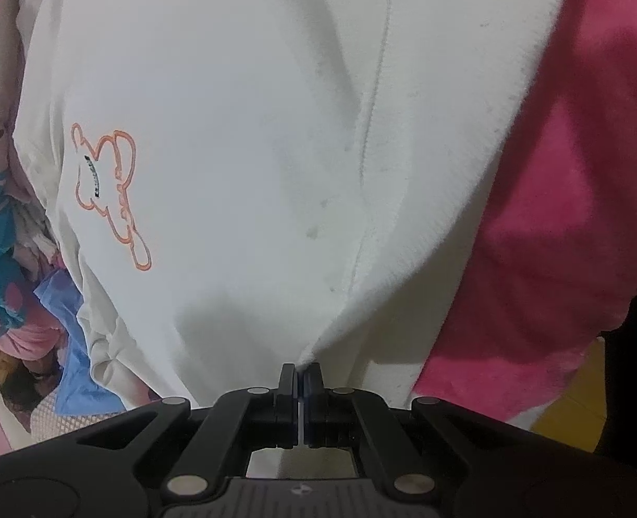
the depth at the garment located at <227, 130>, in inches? I'd estimate 7.4 inches.
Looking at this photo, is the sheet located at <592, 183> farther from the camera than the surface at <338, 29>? no
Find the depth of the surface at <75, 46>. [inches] Maybe 10.7 inches.
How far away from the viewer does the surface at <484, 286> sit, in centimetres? It's 14.1 centimetres away.
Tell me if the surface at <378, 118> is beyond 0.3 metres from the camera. no
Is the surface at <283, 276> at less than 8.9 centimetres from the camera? no
